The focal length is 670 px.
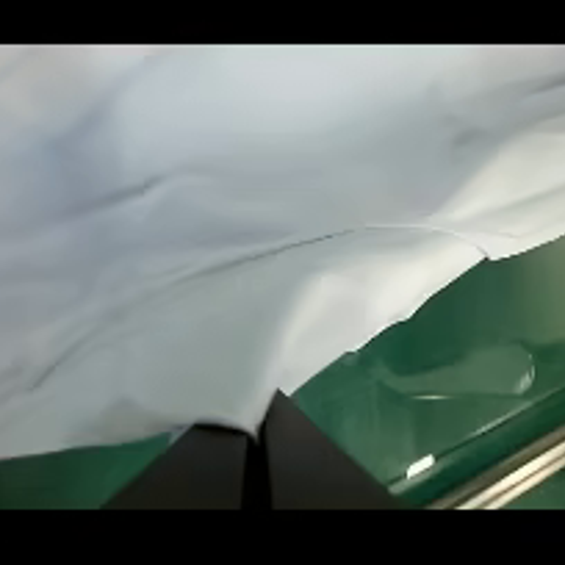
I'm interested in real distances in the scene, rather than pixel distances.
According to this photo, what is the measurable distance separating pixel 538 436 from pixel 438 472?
0.342 ft

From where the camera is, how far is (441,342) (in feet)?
1.518

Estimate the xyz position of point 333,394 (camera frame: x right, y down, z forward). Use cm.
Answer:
(3.2, 7.1, 42.2)

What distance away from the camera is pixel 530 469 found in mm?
532

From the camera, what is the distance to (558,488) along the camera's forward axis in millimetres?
556

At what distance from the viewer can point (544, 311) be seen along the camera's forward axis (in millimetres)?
509

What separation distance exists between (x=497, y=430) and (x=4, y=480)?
0.352 meters

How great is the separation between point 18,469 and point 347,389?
0.202 meters

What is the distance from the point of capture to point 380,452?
17.78 inches

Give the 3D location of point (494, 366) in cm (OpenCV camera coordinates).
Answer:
(15.5, 6.2, 49.3)

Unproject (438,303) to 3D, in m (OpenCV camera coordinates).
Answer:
(0.106, 0.014, 0.455)

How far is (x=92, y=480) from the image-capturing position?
34.8 cm

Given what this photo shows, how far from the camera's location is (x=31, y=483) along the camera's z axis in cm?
33.2

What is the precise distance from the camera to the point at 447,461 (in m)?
0.487

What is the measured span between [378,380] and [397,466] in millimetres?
69

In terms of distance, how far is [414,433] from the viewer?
465 mm

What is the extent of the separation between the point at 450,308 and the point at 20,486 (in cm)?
29.2

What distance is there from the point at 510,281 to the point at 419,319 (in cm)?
8.6
